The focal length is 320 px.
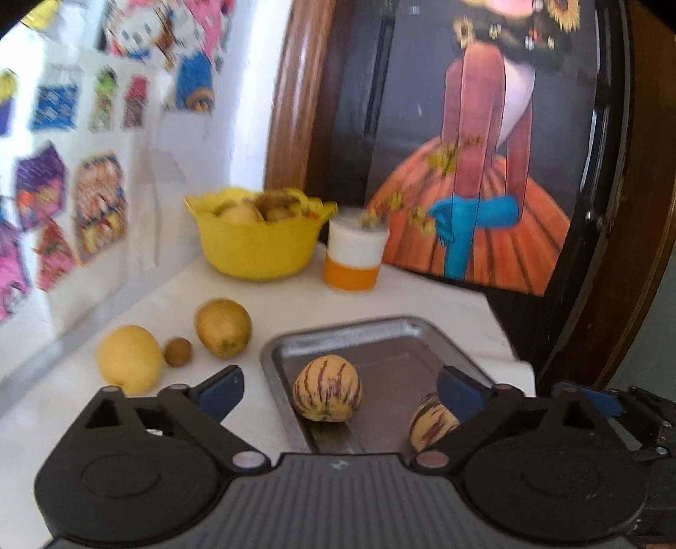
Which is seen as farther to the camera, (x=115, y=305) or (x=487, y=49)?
(x=487, y=49)

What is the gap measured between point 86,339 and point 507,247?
0.875 meters

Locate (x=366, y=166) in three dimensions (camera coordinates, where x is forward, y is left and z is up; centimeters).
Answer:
(68.1, -6.1, 29.3)

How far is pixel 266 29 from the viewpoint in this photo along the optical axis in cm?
38.6

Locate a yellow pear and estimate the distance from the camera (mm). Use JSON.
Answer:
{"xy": [129, 359], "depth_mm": 191}

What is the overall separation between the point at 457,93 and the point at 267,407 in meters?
0.730

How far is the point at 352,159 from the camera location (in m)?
0.678

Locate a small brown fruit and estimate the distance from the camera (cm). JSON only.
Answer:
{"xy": [178, 351], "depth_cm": 24.5}

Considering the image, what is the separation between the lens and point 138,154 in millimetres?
267

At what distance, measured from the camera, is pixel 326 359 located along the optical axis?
0.228 m

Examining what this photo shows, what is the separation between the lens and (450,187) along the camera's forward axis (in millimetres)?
685

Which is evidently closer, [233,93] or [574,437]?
[574,437]

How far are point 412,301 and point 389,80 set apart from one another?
514 mm

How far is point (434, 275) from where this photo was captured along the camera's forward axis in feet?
2.597

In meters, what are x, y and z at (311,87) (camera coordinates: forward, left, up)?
(0.434, 0.048, 0.339)

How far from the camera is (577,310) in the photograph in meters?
0.766

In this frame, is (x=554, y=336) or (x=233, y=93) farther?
(x=554, y=336)

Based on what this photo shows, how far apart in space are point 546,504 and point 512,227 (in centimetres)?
81.6

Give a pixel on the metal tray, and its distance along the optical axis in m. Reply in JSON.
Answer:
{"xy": [359, 334], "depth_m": 0.331}

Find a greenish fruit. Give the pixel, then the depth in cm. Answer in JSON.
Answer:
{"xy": [223, 327], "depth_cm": 25.2}

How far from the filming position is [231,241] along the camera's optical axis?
1.164ft

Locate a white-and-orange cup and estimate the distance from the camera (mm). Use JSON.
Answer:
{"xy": [353, 258], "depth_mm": 399}
